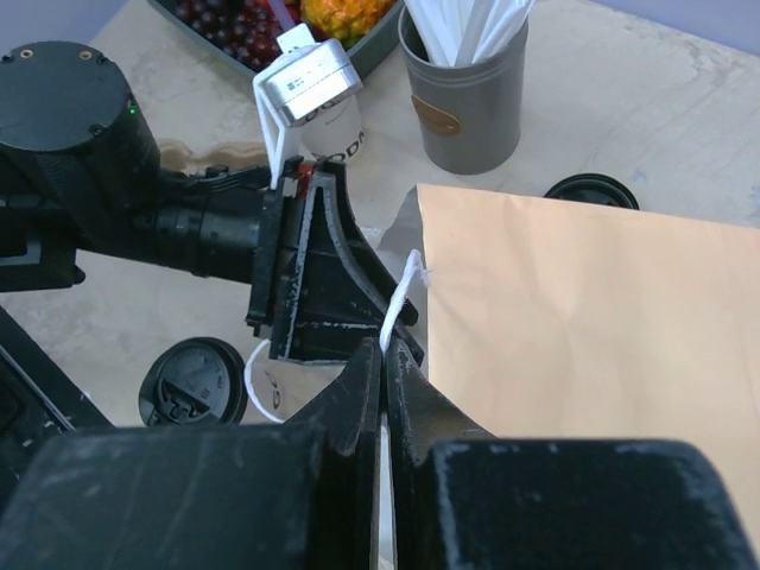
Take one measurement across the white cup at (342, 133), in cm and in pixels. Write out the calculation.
Actual size: about 6.1 cm
Edge pixels: (310, 152), (361, 124)
Size in pixels = sqrt((361 - 310)^2 + (152 - 124)^2) = 58 px
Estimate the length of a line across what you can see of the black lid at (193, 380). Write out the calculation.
Actual size: about 8.2 cm
Edge pixels: (142, 382), (242, 380)
Size in pixels = sqrt((242 - 142)^2 + (382 - 380)^2) = 100 px
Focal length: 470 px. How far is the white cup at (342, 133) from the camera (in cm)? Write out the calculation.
Depth = focal length * actual size / size in pixels = 470 * 6.1 / 58 = 49.4 cm
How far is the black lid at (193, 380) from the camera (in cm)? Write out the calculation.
Depth = focal length * actual size / size in pixels = 470 * 8.2 / 100 = 38.5 cm
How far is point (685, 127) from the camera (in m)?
0.466
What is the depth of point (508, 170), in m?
0.491
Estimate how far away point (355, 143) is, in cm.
50.5
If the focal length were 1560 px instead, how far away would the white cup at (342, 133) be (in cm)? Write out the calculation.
Depth = focal length * actual size / size in pixels = 1560 * 6.1 / 58 = 164.1 cm
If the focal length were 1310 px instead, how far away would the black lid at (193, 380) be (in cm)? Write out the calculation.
Depth = focal length * actual size / size in pixels = 1310 * 8.2 / 100 = 107.4 cm
